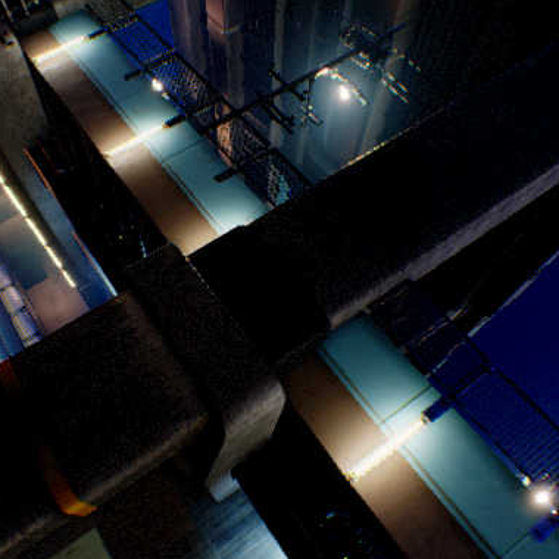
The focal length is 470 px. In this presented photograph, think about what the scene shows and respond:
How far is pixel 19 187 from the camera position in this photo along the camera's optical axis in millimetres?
19675

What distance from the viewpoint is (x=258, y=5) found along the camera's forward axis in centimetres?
2929

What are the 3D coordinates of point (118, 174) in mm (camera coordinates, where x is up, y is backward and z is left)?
(2814, -12259, 4360)

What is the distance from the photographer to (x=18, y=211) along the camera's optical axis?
6461 cm

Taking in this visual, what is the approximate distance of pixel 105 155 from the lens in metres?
12.5

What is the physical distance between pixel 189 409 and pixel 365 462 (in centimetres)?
343

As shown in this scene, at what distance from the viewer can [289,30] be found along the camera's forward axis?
89.2 ft

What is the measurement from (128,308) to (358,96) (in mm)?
11413

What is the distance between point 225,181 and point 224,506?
37.4 ft

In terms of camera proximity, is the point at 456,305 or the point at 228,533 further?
the point at 456,305

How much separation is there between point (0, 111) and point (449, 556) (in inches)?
703

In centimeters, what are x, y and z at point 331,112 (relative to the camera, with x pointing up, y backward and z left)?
(984, -2879, -290)

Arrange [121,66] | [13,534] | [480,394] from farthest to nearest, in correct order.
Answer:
[121,66] → [480,394] → [13,534]

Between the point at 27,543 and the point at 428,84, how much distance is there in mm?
24494

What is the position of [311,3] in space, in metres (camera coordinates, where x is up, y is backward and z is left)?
(13.45, -23.80, -1.38)

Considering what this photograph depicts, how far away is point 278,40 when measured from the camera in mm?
30283

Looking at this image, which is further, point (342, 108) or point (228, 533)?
point (342, 108)

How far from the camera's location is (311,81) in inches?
614

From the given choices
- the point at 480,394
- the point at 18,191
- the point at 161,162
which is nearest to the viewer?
the point at 480,394

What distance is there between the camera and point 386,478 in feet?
29.3

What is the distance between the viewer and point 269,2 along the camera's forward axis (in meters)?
28.8

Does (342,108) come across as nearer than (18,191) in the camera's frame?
No

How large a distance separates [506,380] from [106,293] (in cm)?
2415
